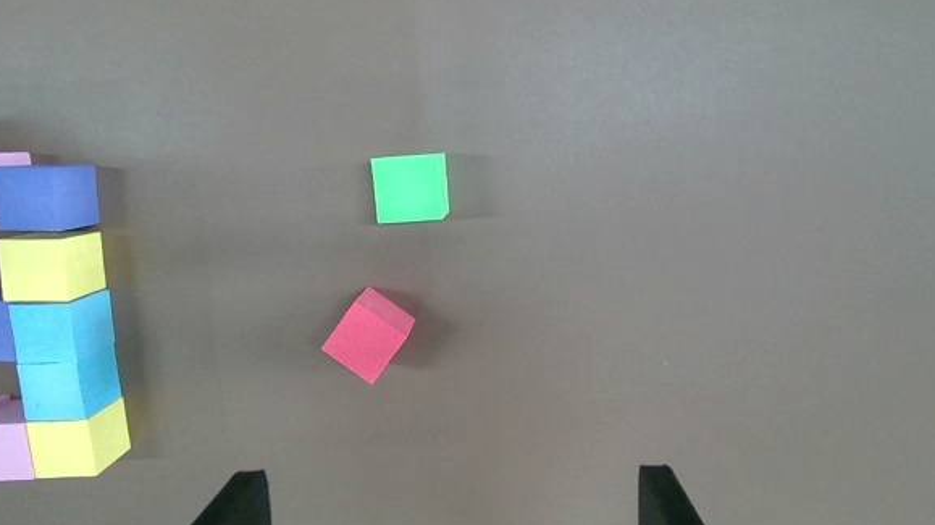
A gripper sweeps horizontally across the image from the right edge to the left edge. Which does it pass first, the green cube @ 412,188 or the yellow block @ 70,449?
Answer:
the green cube
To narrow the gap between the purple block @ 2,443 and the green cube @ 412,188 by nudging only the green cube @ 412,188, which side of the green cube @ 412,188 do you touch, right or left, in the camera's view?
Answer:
right
